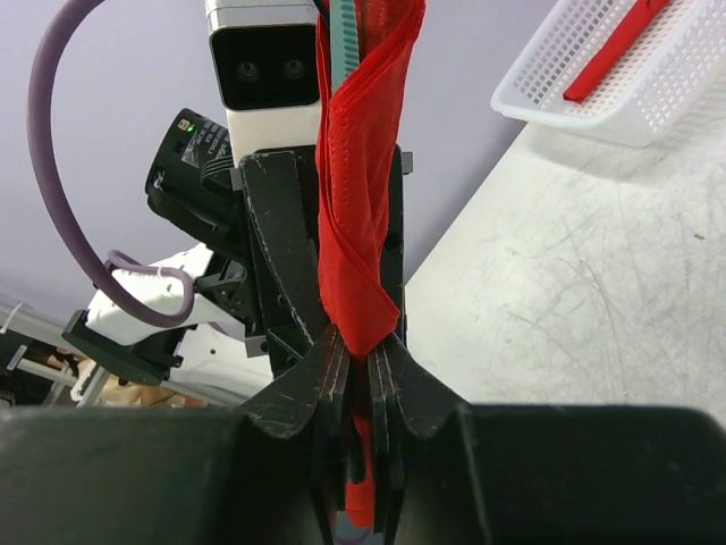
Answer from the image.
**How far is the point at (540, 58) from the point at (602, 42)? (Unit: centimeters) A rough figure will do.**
~10 cm

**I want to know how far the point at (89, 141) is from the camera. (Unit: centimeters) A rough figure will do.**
The point at (89, 141) sits about 65 cm away.

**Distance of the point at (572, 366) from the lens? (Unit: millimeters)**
Depth: 478 mm.

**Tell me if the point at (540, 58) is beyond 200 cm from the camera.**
No

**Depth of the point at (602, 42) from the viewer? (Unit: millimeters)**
675 mm or so.

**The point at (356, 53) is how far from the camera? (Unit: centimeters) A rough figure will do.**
Around 10 cm.

